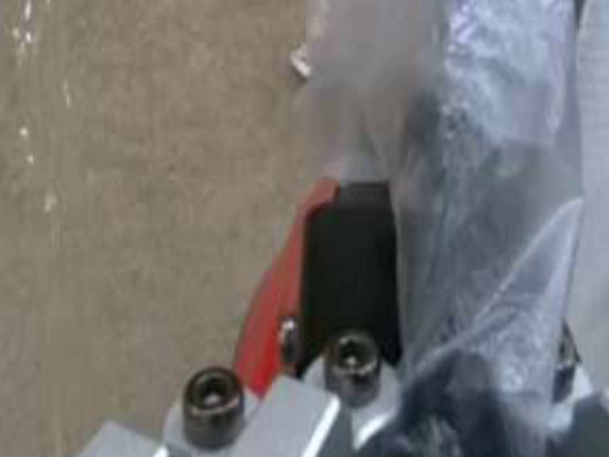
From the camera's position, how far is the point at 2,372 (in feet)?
1.388

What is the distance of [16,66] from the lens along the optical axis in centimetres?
48.3

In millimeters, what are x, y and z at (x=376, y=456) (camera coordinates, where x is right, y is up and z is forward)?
(10, -23, 93)

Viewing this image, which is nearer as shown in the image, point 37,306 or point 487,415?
point 487,415

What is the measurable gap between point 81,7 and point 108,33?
0.99 inches

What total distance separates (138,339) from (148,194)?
0.075 m

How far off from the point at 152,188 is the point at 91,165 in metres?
0.042

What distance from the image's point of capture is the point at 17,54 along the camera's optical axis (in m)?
0.485

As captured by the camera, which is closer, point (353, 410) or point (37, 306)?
point (353, 410)

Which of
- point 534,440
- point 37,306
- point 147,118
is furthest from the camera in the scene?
point 147,118

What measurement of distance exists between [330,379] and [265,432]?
0.052 feet

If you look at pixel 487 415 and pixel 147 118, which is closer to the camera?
pixel 487 415

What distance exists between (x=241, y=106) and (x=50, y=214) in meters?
0.138

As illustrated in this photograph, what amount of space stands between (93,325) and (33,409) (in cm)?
4.9

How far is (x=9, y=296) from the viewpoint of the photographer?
43.7 cm

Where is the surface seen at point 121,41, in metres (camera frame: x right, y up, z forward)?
(-0.129, 0.100, 0.499)

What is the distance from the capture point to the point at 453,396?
0.311ft

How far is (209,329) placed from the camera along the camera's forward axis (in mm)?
447

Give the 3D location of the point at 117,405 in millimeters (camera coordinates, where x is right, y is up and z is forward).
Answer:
(-111, -79, 426)

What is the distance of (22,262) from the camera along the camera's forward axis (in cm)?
44.4

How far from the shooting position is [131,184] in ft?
1.539

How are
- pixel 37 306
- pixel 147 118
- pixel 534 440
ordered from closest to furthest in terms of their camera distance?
1. pixel 534 440
2. pixel 37 306
3. pixel 147 118

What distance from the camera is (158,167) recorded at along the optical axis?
47.5 centimetres
